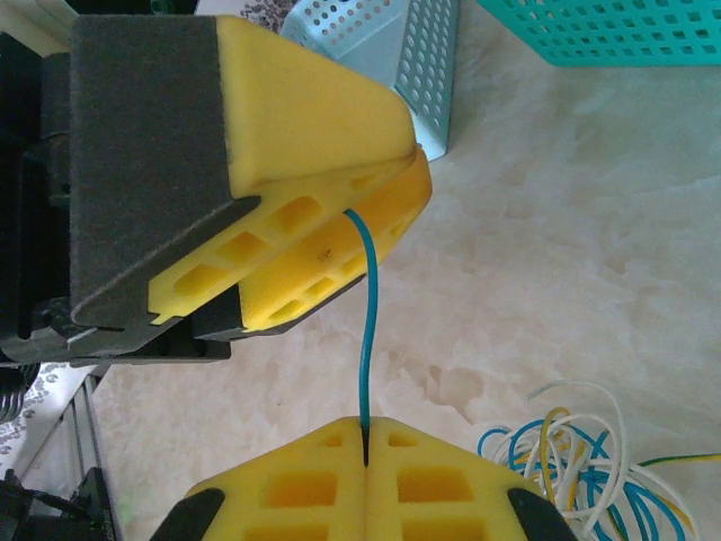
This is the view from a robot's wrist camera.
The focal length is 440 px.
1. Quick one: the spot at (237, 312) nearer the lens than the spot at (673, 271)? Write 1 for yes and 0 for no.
1
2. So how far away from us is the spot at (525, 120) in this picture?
31.7 centimeters.
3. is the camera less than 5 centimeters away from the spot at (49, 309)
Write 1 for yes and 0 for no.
0
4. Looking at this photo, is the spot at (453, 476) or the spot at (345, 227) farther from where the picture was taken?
The spot at (345, 227).
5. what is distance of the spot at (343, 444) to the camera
7.8 centimeters.
